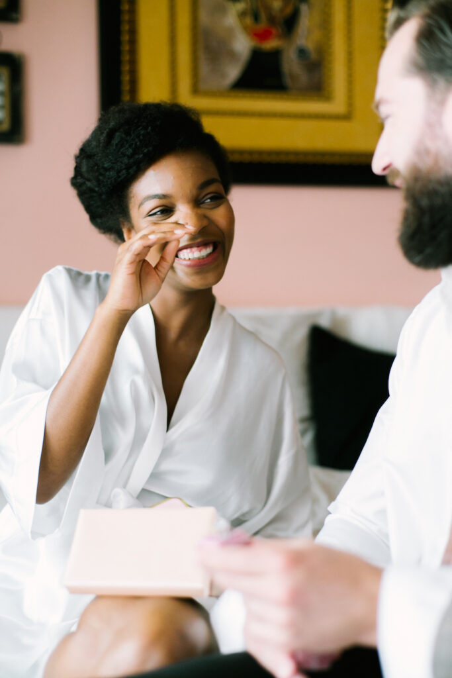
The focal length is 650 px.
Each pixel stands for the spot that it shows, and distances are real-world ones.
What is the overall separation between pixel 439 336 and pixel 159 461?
607mm

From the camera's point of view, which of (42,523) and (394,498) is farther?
(42,523)

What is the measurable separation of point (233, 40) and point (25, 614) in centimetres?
200

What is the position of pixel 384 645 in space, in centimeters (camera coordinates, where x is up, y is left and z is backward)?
(-31, -16, -65)

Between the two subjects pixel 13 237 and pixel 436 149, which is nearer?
pixel 436 149

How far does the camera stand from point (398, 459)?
0.99 meters

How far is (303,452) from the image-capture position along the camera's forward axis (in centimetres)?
153

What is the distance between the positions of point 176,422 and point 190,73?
1486mm

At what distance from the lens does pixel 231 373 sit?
1467mm

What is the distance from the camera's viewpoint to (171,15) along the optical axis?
2.28 metres

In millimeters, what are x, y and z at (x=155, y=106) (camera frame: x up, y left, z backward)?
(518, 158, -1452)

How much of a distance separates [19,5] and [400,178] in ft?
5.58

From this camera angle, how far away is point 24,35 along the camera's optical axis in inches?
85.8

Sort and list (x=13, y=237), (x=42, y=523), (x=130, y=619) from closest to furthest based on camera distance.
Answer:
1. (x=130, y=619)
2. (x=42, y=523)
3. (x=13, y=237)

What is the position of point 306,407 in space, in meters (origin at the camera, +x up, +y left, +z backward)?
(-0.22, -0.26, -2.12)

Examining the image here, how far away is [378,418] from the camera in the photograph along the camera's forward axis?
3.71 feet

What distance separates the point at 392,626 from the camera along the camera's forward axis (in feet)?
2.11

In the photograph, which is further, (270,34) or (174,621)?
(270,34)

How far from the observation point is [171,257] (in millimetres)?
1323

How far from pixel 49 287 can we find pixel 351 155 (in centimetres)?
151

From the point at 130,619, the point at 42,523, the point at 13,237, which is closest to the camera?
the point at 130,619

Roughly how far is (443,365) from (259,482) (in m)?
0.55

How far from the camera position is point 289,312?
7.23 ft
